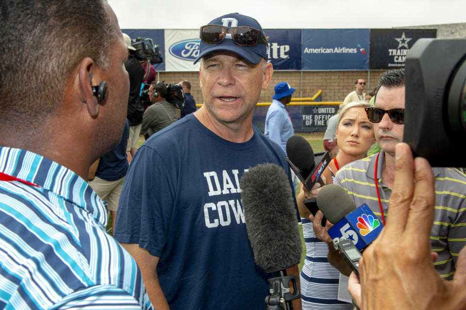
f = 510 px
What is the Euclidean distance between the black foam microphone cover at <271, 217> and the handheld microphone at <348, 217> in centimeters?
17.8
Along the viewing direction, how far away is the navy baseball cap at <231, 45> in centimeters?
124.4
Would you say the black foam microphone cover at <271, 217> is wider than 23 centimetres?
no
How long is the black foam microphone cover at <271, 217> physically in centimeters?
21.7
